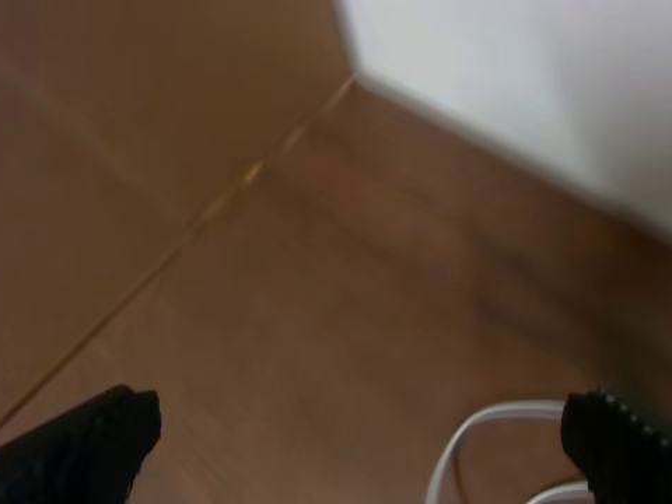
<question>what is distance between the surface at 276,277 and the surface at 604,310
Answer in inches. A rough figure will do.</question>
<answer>Approx. 10 inches</answer>
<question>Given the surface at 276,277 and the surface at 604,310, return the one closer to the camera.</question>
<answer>The surface at 604,310</answer>
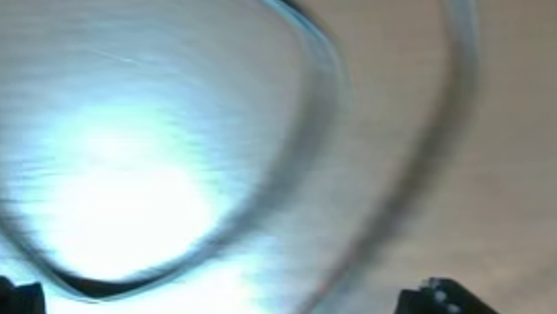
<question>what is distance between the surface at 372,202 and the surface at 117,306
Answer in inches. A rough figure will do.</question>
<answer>Approx. 4 inches</answer>
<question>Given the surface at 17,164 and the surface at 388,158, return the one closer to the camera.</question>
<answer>The surface at 17,164</answer>
